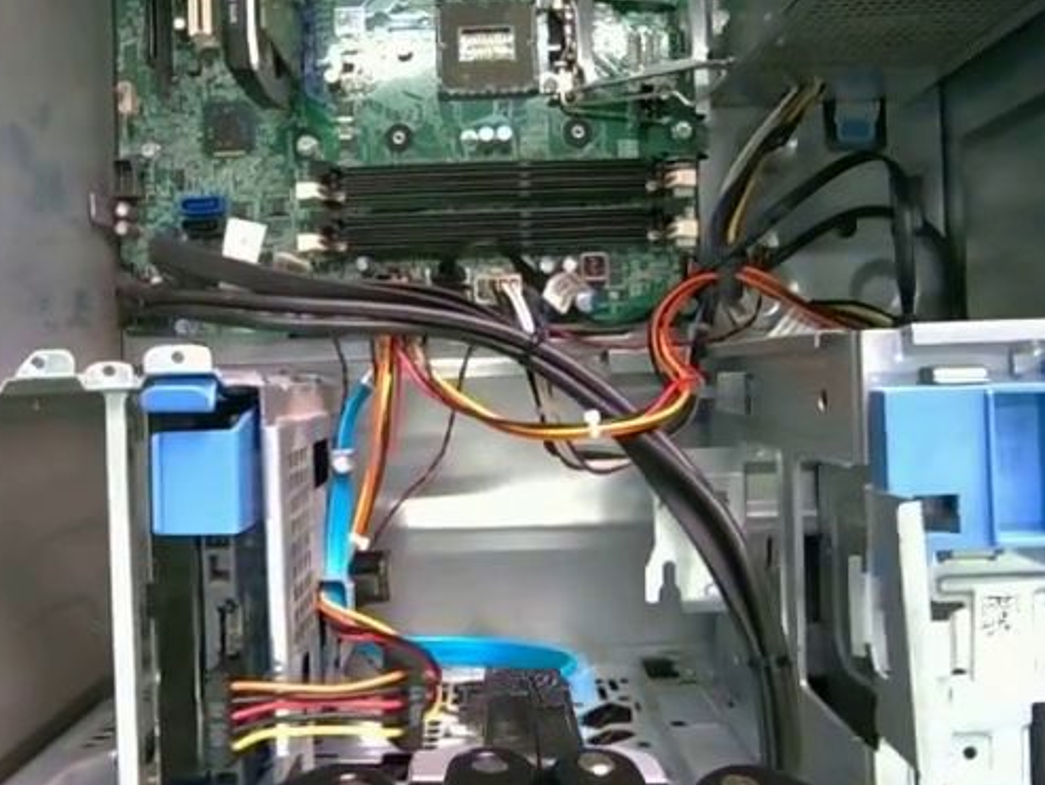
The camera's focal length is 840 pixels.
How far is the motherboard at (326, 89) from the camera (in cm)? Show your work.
Actual span ≈ 23.8 cm
Endpoints: (117, 89), (690, 89)
Apparent span = 690 − 117 = 573 px
Distance = focal length × actual span ÷ apparent span = 840 × 23.8 ÷ 573 = 34.9 cm
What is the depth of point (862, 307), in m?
0.35
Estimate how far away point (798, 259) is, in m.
0.36
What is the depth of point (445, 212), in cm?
34.6
